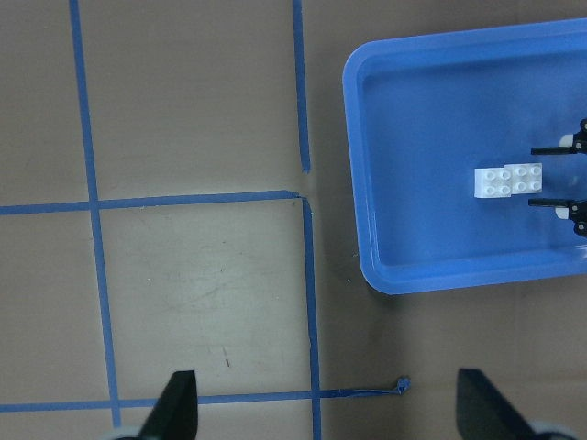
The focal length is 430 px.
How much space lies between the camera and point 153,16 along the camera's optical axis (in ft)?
1.509

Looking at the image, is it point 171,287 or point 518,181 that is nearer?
point 518,181

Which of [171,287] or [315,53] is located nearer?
[315,53]

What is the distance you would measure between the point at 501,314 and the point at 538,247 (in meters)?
0.088

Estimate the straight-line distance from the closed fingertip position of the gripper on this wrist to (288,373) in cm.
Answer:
36.7

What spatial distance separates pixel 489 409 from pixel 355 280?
1.222 ft

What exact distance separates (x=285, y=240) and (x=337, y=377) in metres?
0.176

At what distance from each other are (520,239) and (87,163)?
49.8cm

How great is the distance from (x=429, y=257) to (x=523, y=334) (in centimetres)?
14.6

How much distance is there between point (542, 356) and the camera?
50.2cm

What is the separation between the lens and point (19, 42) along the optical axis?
0.463m

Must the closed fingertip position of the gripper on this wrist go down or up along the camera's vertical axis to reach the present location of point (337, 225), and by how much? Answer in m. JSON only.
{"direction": "up", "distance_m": 0.054}

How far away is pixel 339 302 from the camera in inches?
19.51

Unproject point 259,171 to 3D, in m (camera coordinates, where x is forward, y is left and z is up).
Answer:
(0.479, 0.041, 0.056)

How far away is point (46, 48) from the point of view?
464 mm

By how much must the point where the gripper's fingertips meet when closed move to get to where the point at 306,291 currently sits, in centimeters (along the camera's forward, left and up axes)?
(33.4, 0.0, -2.4)

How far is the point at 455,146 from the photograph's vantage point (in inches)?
18.64

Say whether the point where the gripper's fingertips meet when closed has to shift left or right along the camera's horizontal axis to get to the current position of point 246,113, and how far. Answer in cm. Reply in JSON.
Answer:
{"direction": "left", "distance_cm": 6.7}

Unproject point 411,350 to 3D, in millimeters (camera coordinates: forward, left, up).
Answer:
(502, -136, -152)

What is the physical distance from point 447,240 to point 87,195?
1.351 feet

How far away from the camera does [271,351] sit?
1.648 ft

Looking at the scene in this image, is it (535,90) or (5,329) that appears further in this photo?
(5,329)

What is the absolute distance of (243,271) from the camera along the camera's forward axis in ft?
1.613

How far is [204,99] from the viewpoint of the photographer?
1.542 ft

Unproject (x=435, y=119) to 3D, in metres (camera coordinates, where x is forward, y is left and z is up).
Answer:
(0.470, -0.154, 0.113)
